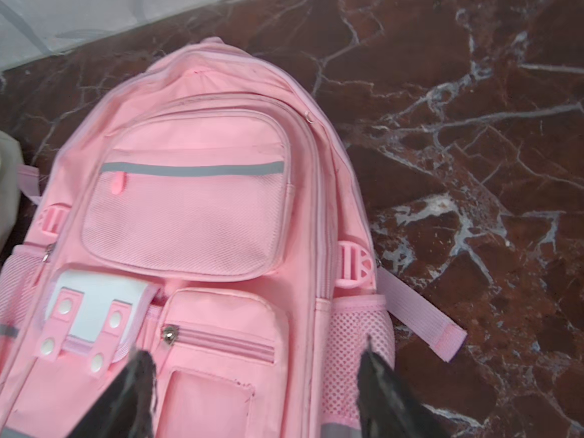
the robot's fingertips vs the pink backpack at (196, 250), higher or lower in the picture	lower
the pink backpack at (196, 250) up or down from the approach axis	down
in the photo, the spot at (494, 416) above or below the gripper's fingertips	below
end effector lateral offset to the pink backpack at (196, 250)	left 2.1 in
